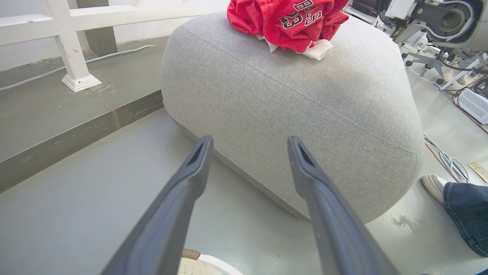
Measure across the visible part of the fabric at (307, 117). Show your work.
Physical size ≈ 51.9 cm
Opposite edges: (168, 112), (419, 122)
Size in the image = √((419 - 168)² + (122 - 112)²) = 251 px
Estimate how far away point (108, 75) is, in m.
0.573
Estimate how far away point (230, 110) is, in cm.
35.0
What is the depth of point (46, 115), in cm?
41.9
